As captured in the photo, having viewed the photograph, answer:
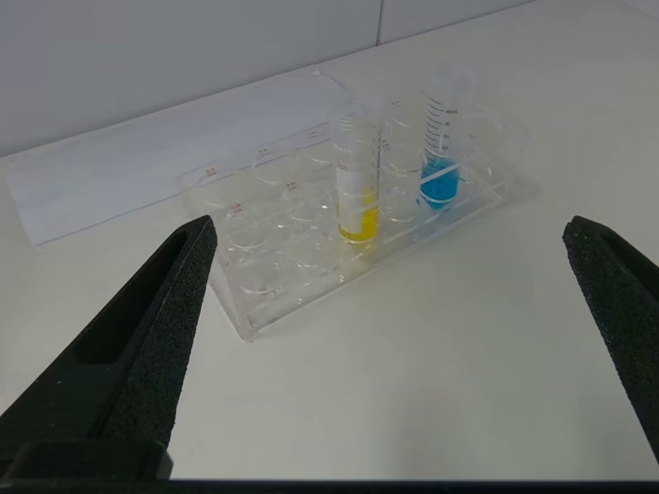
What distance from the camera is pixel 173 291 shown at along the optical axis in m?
0.093

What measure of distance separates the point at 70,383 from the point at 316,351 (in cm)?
22.5

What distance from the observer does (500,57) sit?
0.523m

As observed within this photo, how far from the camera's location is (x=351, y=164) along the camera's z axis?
0.253m

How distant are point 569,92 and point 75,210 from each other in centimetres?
51.0

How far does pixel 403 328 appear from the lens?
300 millimetres

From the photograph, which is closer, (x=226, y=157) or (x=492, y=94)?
(x=226, y=157)

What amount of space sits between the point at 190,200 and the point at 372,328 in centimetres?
17.9

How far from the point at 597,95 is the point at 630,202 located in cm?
17.2

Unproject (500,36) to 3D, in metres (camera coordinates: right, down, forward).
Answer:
(0.222, -0.273, 0.556)

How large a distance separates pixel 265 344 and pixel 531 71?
447 millimetres

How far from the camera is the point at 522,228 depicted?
0.359m

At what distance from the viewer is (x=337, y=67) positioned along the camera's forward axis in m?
0.487

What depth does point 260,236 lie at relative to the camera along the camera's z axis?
0.341 metres

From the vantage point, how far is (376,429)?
260mm

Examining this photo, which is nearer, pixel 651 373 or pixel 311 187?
pixel 651 373

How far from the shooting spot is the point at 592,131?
1.453 ft

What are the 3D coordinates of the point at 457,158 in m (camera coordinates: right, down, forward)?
(0.089, -0.061, 0.302)

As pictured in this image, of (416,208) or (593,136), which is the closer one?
(416,208)

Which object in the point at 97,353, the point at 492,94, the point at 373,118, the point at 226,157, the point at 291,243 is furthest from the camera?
the point at 492,94

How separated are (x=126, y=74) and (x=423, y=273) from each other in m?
0.309

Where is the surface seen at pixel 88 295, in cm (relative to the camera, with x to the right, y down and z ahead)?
(-16.3, 3.3, 30.9)

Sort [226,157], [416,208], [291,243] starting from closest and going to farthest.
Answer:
[291,243] → [416,208] → [226,157]
